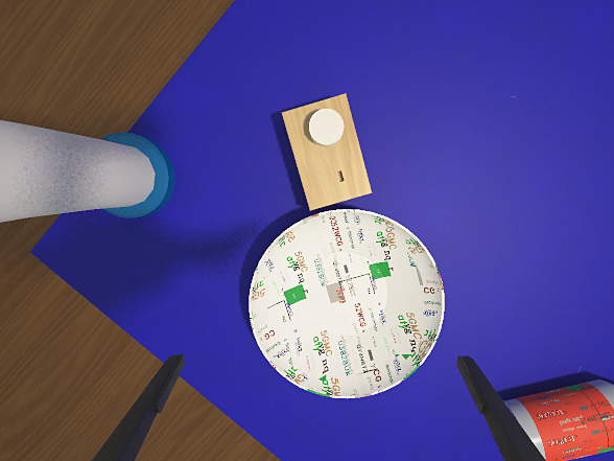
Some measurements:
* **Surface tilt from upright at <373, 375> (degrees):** 40 degrees
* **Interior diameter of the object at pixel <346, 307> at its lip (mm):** 195 mm
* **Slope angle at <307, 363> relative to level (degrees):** 45 degrees
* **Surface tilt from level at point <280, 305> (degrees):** 40 degrees
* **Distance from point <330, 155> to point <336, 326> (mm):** 195 mm
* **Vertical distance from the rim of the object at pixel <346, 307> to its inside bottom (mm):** 49 mm
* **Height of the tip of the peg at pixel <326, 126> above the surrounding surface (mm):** 18 mm
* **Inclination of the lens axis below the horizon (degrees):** 84 degrees
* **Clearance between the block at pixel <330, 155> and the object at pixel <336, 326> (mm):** 7 mm
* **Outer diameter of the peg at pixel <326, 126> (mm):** 32 mm
